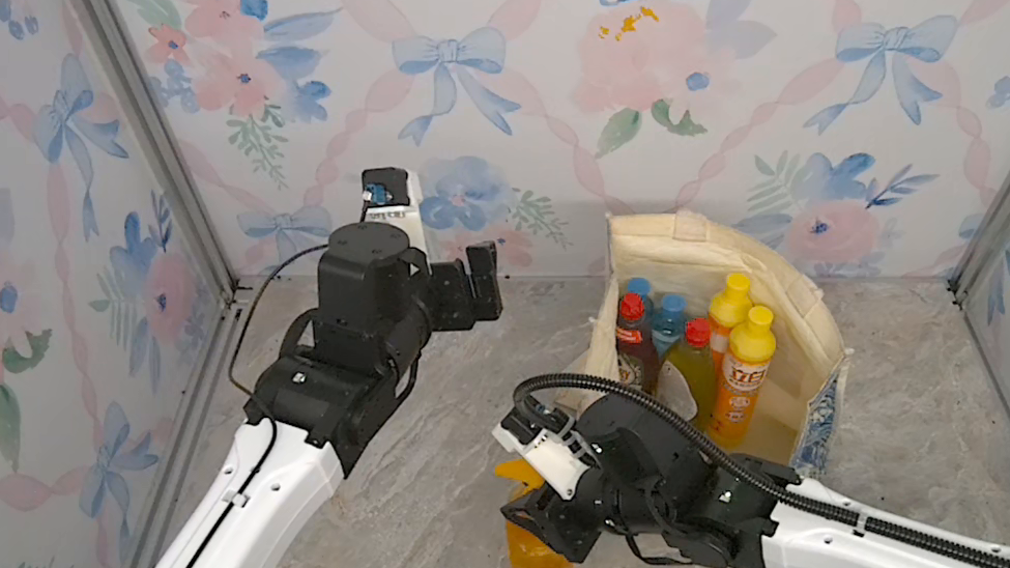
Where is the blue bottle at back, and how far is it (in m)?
(666, 322), 1.007 m
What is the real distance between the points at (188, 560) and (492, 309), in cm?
32.7
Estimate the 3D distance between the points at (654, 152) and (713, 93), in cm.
11.4
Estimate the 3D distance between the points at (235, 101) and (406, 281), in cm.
63.1
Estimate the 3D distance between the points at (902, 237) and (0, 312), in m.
1.19
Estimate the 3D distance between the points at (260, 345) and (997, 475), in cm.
104.6
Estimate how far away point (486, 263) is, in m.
0.67
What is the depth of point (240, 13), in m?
0.93
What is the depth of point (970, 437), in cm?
105.8
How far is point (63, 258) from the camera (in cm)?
87.0
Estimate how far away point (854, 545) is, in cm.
51.4
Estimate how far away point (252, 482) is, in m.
0.48
